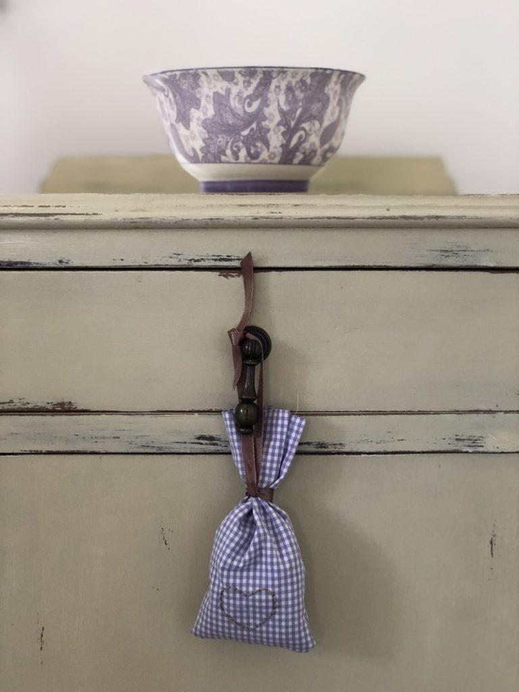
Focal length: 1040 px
### If you measured straight from the bowl foot at 254,185 to the purple patterned bowl at 253,123 with a ruler, what would you get? Give it in cm.
4.7 centimeters

### I'd like the distance from the camera to the brown leather loop at 257,435. Give it in cm.
67.9 centimeters

### Please tell me the depth of the purple patterned bowl at 253,123 as seen from the camera. Give it in cm.
74.3 centimeters

### From where this photo was taken, how far away is point 234,235? Give it in cm.
67.5 centimeters

### How far do you reckon the checked fabric bag at 259,532 is from the stitched heart at 248,606? Give it in cm.
4.7 centimeters

### From this vantage point, how far off is the bowl foot at 254,185? Give it in cm.
76.5 centimeters

### Could you work out the distance between point 234,235 and the bowl rim at 255,67? Give it in cm.
13.7 centimeters

